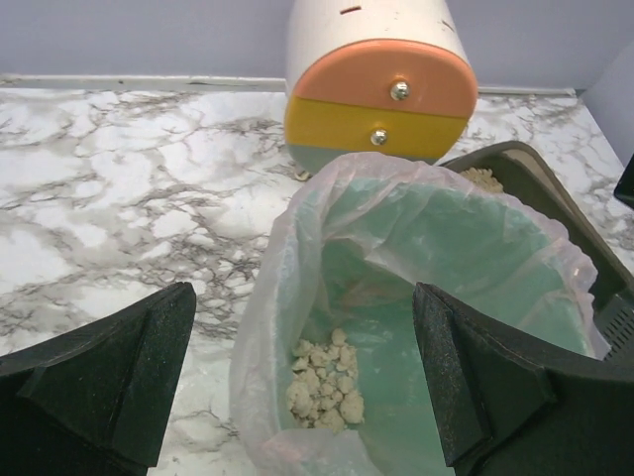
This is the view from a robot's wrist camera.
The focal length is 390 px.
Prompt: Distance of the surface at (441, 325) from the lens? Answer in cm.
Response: 11.5 centimetres

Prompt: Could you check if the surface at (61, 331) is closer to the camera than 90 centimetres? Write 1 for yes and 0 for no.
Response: 1

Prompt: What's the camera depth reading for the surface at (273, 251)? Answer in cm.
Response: 25.4 centimetres

